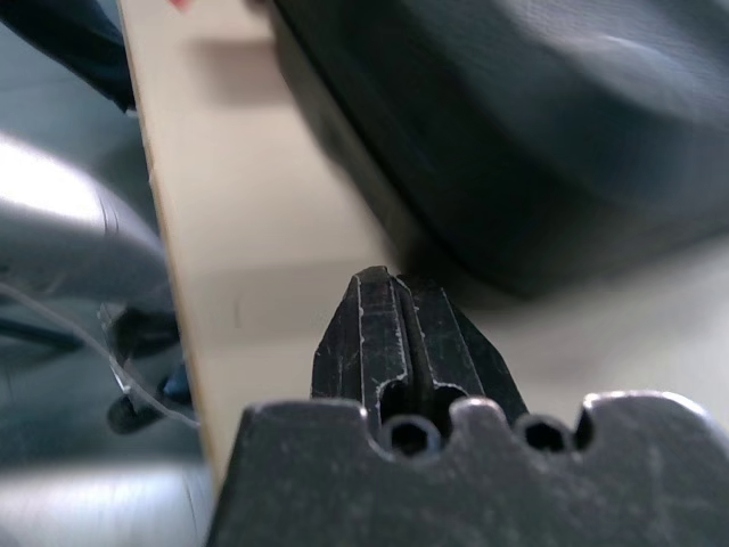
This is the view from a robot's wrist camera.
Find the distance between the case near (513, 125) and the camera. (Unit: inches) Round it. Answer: 4
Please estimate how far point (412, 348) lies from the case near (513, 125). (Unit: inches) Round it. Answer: 2
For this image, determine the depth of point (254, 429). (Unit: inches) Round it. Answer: 2
